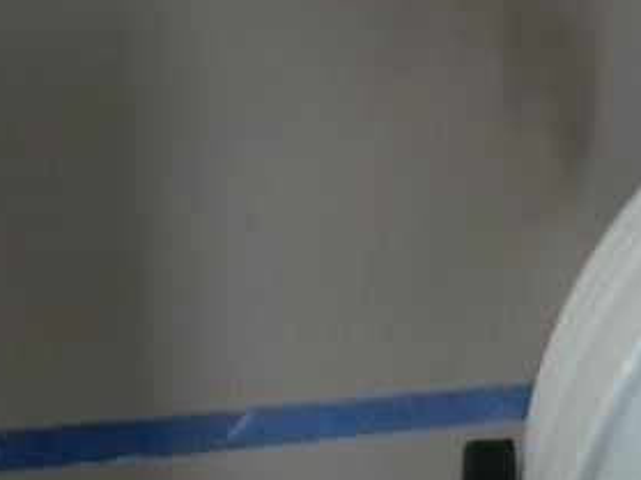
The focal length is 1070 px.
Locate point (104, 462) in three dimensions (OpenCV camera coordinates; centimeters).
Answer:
(-4.5, 4.7, 23.9)

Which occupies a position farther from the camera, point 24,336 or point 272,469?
point 272,469

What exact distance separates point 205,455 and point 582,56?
0.390 feet

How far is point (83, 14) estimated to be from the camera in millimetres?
200

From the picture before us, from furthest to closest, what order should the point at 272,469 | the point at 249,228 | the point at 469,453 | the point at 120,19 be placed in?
1. the point at 272,469
2. the point at 249,228
3. the point at 120,19
4. the point at 469,453

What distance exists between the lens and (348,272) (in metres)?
0.230

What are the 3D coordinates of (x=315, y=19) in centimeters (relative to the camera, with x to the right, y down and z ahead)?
(-0.1, -4.3, 20.6)

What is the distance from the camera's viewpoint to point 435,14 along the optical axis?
209 mm

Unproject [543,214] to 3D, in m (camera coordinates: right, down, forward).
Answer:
(0.049, -0.005, 0.232)

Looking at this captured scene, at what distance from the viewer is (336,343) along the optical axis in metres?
0.236

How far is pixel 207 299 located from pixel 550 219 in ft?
0.248

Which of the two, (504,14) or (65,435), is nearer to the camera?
(504,14)

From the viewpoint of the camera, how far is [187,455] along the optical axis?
242mm

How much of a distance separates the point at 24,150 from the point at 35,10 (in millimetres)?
27

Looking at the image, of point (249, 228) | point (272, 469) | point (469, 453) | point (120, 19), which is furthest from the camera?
point (272, 469)

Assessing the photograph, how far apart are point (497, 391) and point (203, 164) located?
0.088 meters

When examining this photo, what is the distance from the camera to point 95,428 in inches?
9.26

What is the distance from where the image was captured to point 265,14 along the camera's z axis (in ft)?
0.671

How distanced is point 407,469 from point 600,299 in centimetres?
12.7

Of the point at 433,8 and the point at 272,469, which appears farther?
the point at 272,469

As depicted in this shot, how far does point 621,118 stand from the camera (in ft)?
0.739

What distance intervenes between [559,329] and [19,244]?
114mm

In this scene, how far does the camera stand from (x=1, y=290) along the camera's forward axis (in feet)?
0.720
